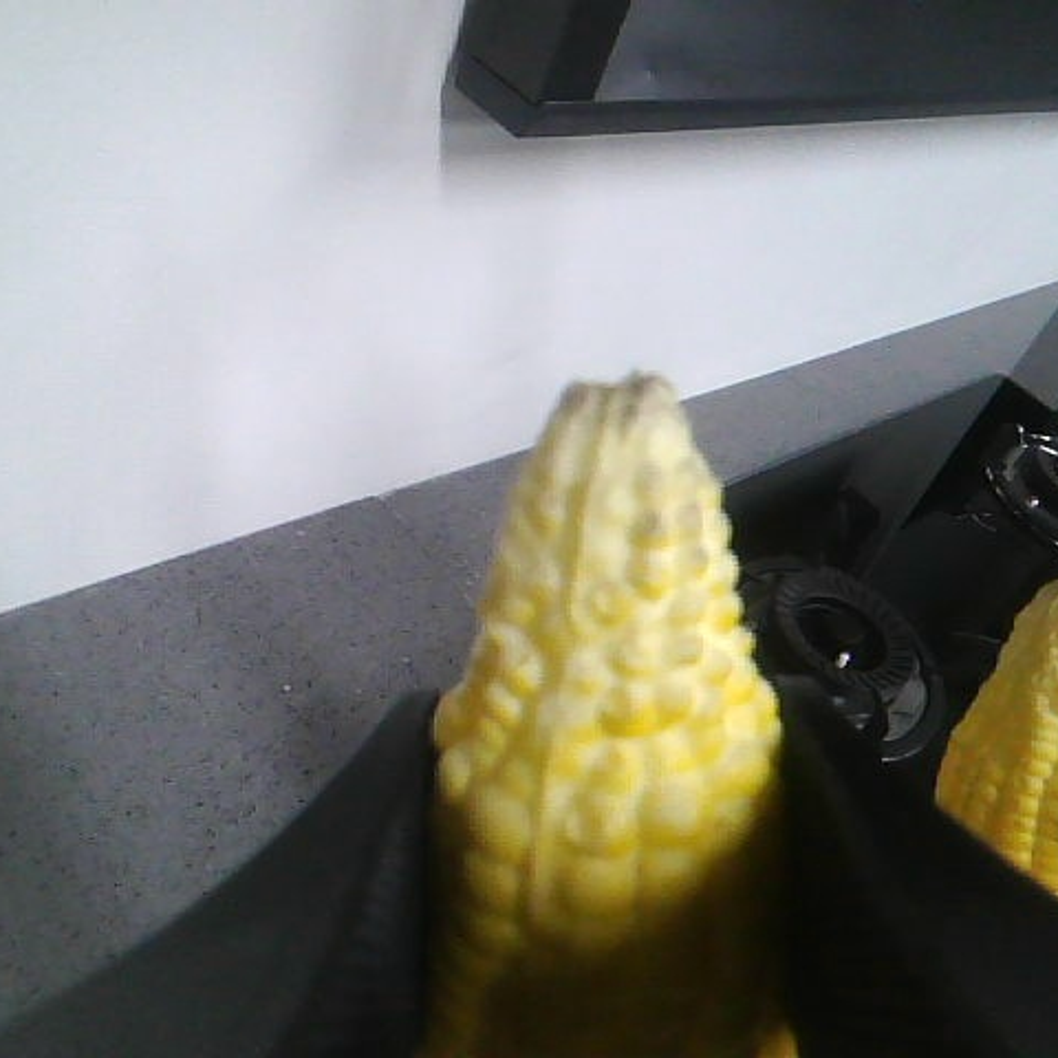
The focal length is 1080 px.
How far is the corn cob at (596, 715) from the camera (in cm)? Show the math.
Actual size: about 3.4 cm
Opposite edges: (435, 715), (779, 715)
Apparent size = 779 - 435 = 344 px
Depth = focal length * actual size / apparent size = 1080 * 3.4 / 344 = 10.7 cm
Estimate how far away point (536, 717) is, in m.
0.099
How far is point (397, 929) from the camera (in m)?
0.090
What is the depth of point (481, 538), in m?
0.716
